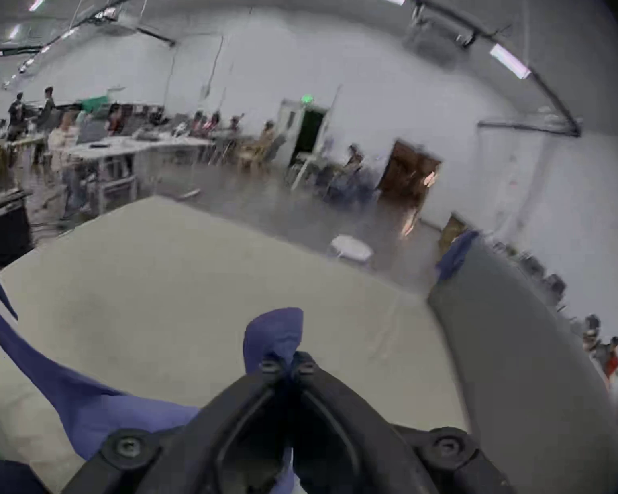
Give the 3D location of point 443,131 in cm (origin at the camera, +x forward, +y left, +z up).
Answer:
(562.8, -411.4, 348.0)

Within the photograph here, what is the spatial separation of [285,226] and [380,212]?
3.737m

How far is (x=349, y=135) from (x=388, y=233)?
11.273 ft

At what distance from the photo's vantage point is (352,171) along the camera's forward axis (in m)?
4.483

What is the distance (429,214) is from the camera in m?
6.730

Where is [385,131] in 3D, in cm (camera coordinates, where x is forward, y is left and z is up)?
(593.8, -227.9, 337.5)

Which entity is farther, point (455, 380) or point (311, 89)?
point (311, 89)

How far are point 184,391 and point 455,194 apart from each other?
8014 mm

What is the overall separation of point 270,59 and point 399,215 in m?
6.186

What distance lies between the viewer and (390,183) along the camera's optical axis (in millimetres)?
6666

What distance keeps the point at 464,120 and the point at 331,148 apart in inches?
173.41

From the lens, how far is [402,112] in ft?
18.448

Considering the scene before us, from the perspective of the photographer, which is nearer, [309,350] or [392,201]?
[309,350]

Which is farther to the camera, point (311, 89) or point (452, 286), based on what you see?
point (311, 89)

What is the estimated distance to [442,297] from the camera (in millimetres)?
1159

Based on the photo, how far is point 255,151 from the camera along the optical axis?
14.712ft

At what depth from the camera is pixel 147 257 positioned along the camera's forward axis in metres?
0.830

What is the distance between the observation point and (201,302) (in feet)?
2.445

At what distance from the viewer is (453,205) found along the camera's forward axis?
6466 millimetres

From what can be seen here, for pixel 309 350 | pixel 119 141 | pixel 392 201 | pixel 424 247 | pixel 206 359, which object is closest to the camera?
pixel 206 359

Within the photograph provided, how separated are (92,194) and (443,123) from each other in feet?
26.849

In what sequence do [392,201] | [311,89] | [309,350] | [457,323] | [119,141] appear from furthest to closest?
[392,201], [311,89], [119,141], [457,323], [309,350]

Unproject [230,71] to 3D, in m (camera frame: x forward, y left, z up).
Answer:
(5.597, 2.337, 5.664)
